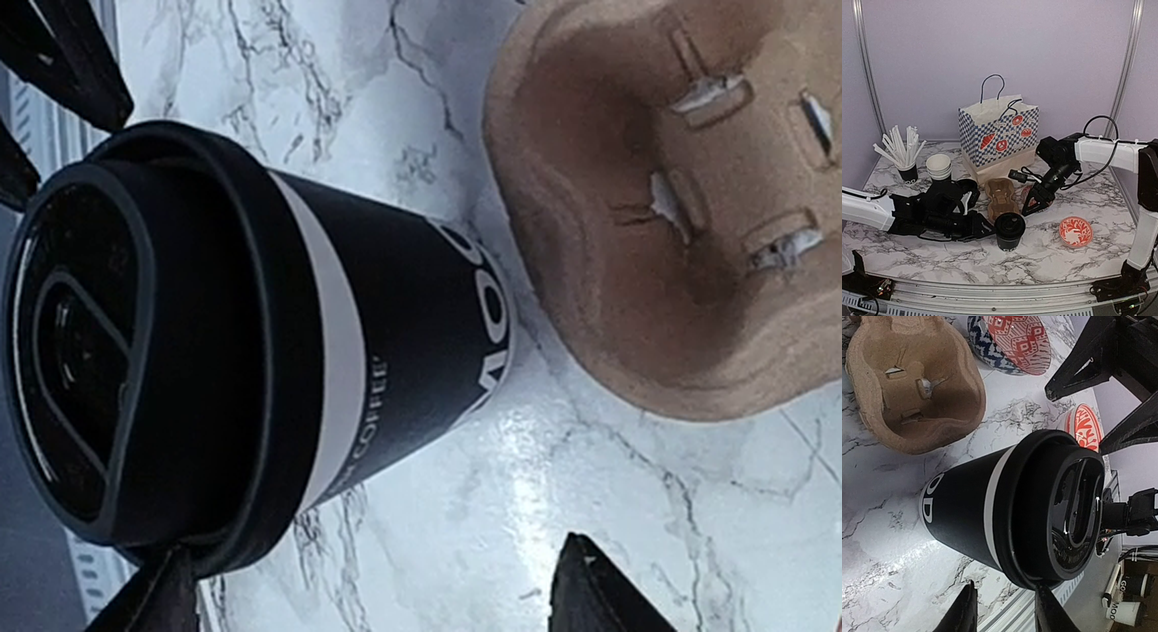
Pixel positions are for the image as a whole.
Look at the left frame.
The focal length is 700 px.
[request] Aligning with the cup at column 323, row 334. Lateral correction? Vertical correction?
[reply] 0 inches to the left; 1 inch up.
